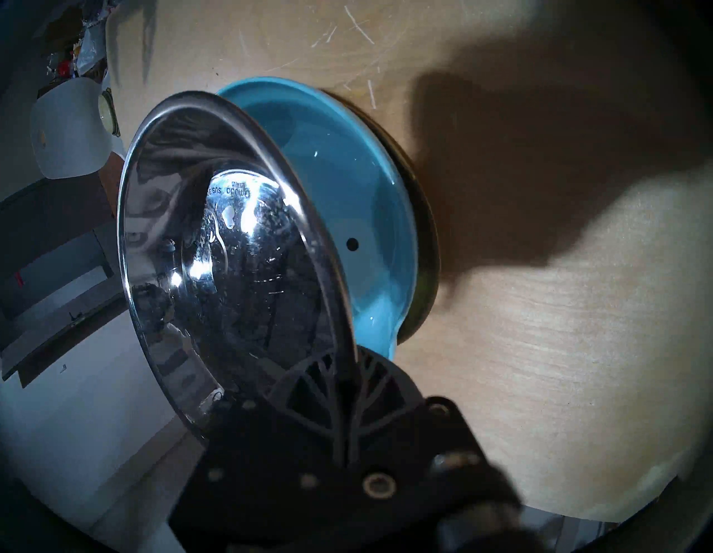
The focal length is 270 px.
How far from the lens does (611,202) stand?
0.116m

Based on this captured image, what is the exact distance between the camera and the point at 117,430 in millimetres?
1309

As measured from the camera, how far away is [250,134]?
0.278 feet

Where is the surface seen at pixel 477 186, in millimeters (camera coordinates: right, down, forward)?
(73, -51, 151)

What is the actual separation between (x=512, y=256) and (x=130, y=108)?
470 millimetres

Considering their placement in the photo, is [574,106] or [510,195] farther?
[510,195]

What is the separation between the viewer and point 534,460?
231mm

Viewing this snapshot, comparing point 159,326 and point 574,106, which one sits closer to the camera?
point 574,106

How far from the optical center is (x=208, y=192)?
6.35 inches

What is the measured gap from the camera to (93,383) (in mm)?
1595

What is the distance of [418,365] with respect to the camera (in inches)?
9.85

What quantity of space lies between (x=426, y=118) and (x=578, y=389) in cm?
21.8

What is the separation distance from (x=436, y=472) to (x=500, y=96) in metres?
0.161

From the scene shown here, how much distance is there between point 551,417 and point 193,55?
1.469 feet

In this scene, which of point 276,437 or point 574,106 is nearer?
point 276,437

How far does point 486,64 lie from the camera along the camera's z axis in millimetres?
118

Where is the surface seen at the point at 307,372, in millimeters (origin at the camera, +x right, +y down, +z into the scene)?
(-15, 34, 92)
